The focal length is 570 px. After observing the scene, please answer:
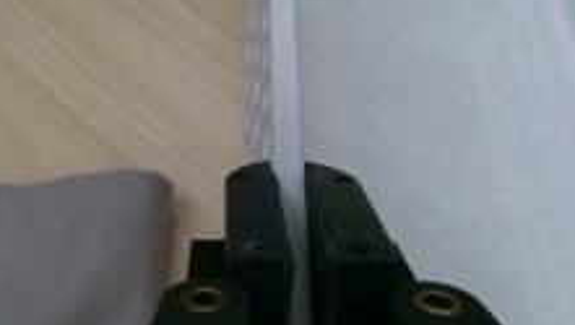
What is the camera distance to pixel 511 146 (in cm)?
24.5

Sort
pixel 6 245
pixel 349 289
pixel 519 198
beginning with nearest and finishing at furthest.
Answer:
pixel 349 289
pixel 6 245
pixel 519 198

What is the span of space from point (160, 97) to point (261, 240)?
17.9 centimetres

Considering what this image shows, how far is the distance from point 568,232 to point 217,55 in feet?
0.53

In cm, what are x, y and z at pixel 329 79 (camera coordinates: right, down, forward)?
(1.7, -3.5, 24.3)

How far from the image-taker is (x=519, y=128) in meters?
0.25

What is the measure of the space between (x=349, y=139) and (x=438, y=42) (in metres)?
0.07

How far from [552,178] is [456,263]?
63 mm

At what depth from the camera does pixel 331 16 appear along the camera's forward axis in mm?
260

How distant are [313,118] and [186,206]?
6.3 centimetres

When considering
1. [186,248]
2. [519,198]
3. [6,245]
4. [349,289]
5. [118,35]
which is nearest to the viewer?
[349,289]

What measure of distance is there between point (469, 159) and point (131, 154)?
0.452ft

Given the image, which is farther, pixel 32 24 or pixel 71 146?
pixel 32 24

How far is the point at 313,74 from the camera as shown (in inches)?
9.57

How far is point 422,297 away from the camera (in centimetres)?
7.1

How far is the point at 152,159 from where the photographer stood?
228 millimetres

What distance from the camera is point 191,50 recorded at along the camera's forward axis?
0.846ft

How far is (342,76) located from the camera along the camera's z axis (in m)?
0.25

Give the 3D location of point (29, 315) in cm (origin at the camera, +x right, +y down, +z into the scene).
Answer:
(-8.0, 4.8, 16.8)

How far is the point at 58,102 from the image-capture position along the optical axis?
23.9 cm

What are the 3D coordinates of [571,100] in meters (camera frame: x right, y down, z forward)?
(0.125, -0.028, 0.265)

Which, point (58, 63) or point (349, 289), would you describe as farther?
point (58, 63)

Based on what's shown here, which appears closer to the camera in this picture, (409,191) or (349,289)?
(349,289)
